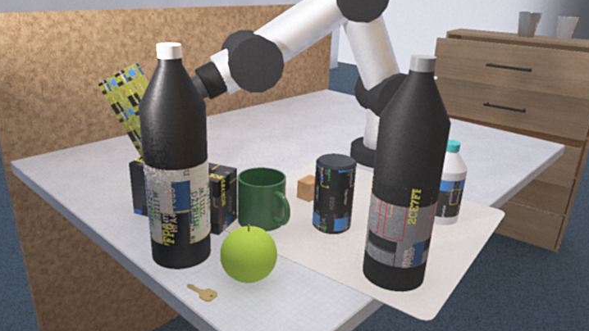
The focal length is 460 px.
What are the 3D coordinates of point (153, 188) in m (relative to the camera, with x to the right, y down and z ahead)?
(-0.190, 0.032, 0.622)

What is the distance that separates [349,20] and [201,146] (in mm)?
472

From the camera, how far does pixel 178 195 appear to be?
24.43 inches

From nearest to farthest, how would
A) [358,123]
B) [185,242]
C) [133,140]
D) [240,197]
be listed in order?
1. [185,242]
2. [240,197]
3. [133,140]
4. [358,123]

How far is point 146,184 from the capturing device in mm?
636

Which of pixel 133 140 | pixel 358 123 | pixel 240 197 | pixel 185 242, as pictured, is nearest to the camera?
pixel 185 242

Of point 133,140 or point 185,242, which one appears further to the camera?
point 133,140

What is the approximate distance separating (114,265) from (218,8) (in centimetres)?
77.4

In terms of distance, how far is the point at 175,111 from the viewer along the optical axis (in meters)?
0.578

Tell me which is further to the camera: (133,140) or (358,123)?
(358,123)

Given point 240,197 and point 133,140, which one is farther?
point 133,140

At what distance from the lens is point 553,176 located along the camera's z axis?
5.806ft

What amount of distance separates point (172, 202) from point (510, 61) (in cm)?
153.5

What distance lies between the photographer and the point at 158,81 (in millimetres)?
581

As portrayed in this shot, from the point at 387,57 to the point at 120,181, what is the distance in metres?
0.605

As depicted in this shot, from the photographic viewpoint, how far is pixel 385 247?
61.9 cm

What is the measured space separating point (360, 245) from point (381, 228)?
136mm

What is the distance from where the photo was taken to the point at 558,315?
1.604 metres

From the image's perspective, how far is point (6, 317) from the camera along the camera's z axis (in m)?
1.476

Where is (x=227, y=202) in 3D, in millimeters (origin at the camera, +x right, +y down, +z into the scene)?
(-110, 61, 760)

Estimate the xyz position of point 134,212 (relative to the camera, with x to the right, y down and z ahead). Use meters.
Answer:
(-0.280, 0.083, 0.806)

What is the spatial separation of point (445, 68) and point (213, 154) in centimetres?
118.3

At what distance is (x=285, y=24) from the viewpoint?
897mm
